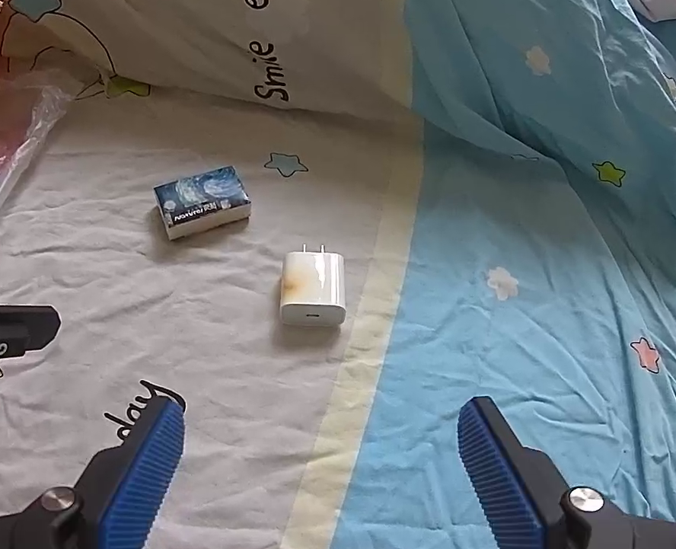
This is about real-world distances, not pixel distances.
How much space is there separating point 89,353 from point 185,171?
0.173 m

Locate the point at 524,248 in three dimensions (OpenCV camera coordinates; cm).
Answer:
(15.8, -2.2, 37.4)

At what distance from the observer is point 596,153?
37.4 centimetres

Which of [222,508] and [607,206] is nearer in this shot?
[222,508]

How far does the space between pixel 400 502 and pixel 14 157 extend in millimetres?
385

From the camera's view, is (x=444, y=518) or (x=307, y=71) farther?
(x=307, y=71)

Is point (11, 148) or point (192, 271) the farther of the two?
point (11, 148)

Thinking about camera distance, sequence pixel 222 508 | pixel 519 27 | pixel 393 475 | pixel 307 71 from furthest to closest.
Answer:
1. pixel 307 71
2. pixel 519 27
3. pixel 393 475
4. pixel 222 508

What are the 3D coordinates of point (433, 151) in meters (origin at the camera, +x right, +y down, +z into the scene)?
(0.090, -0.115, 0.424)

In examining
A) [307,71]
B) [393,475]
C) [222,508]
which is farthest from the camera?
[307,71]

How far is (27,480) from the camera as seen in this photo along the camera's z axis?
0.215 m

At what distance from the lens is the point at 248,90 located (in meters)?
0.404

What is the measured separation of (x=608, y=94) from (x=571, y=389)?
0.249 meters

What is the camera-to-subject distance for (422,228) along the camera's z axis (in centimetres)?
37.0

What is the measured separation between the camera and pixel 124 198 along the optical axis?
34.5 centimetres

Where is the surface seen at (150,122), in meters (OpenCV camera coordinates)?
(-0.175, -0.144, 0.399)

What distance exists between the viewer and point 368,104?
15.70 inches

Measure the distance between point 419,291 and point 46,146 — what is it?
360mm

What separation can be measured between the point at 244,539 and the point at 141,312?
160 millimetres

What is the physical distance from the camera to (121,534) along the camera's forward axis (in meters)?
0.072

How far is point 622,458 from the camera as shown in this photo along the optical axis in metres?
0.278

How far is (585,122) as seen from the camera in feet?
1.174

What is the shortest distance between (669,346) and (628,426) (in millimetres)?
98
